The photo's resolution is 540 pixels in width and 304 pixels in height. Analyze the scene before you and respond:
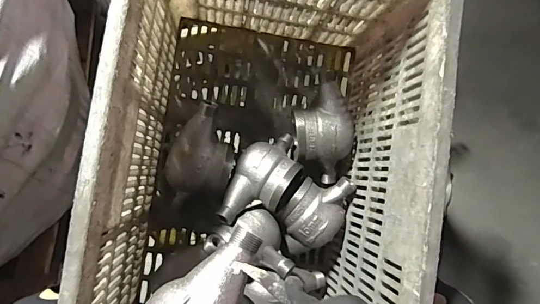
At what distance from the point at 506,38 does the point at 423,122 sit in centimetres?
108.8

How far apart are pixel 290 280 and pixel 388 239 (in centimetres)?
17.4

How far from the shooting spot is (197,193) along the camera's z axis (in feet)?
1.82

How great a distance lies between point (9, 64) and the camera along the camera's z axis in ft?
1.83

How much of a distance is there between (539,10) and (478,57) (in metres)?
0.47

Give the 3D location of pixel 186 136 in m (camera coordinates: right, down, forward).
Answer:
(-0.111, -0.021, 0.529)

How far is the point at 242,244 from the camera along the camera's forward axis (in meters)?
0.31

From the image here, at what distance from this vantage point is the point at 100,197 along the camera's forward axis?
0.35 m

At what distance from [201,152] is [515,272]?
0.78 meters

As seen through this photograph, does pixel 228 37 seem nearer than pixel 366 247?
No

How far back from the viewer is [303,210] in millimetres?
541

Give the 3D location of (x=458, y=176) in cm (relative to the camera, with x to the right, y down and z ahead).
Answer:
(48.5, 6.4, 102.9)

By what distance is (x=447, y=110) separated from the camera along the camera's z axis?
381 mm

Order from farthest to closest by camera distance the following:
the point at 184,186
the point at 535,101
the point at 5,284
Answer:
1. the point at 535,101
2. the point at 5,284
3. the point at 184,186

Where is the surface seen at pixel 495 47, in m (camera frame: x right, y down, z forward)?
(0.688, -0.320, 1.223)

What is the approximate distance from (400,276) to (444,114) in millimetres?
167

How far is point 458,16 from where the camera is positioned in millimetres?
383

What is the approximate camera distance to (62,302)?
1.083 feet

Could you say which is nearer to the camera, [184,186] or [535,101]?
[184,186]

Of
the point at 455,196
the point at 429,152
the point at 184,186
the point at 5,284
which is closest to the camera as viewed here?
the point at 429,152

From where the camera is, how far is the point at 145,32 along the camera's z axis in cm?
41.7

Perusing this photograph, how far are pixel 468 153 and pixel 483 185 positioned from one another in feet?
0.30

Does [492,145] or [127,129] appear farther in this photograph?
[492,145]
